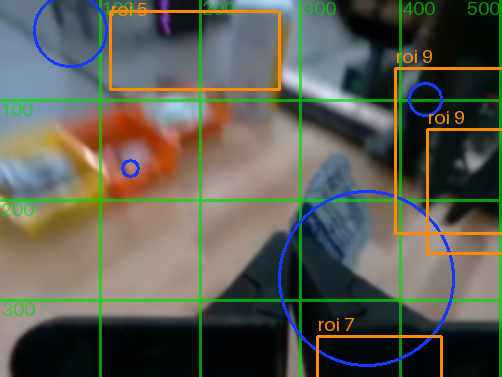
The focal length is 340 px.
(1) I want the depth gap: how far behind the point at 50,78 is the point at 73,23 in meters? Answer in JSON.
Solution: {"result_m": 0.81}
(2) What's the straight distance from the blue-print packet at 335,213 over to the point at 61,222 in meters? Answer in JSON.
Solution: {"result_m": 0.40}
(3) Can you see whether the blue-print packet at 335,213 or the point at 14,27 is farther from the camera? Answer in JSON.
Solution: {"result": "point at 14,27"}
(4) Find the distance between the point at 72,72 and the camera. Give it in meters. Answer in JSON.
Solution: {"result_m": 2.50}
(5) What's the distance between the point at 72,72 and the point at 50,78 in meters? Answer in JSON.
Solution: {"result_m": 0.16}
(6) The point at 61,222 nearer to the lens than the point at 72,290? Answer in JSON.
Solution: {"result": false}
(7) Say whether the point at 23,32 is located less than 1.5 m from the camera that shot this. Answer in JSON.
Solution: {"result": false}
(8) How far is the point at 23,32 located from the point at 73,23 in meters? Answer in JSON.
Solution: {"result_m": 0.46}
